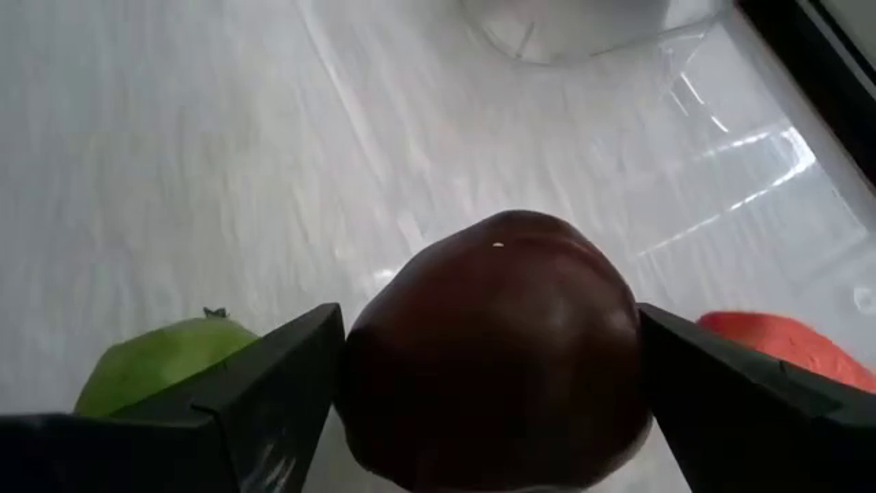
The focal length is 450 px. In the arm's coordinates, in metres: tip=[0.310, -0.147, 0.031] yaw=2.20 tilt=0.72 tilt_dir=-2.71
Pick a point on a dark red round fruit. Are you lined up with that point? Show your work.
Dark red round fruit: pixel (494, 359)
Where the gripper would land, going straight down: (485, 323)
Offset right in the image ≈ -0.003 m
Offset up in the image ≈ -0.011 m
Image right, in the arm's axes = (cos(yaw), sin(yaw)) = (cos(2.20), sin(2.20)) = (-0.589, 0.808)
Image up, in the arm's axes = (-sin(yaw), cos(yaw)) = (-0.808, -0.589)
Move = offset right × image right + offset up × image up = -0.003 × (-0.589, 0.808) + (-0.011) × (-0.808, -0.589) = (0.011, 0.004) m
New position = tip + move = (0.310, -0.147) + (0.011, 0.004) = (0.321, -0.143) m
Length of the move = √(0.011² + 0.004²) = 0.012 m
Lined up (within 0.02 m)? 0.012 < 0.02, so yes
